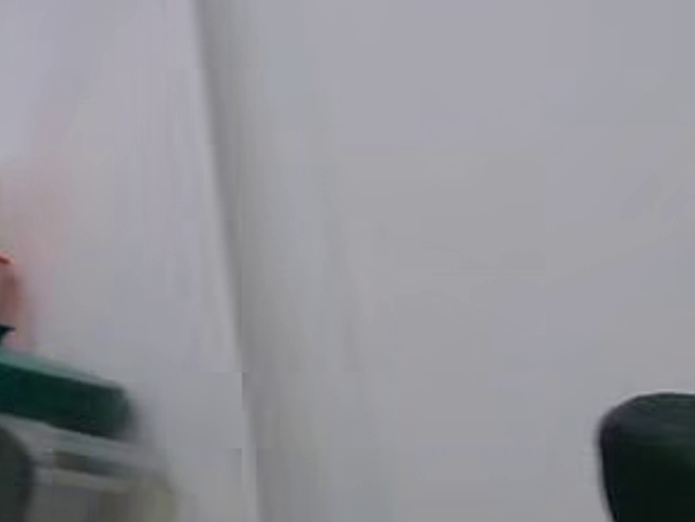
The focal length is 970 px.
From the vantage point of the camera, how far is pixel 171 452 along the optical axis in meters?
0.967

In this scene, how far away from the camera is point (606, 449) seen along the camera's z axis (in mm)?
103

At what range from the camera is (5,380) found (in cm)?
92.8

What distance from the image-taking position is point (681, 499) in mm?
87

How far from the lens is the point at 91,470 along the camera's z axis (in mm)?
916

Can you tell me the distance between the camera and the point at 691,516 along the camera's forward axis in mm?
86
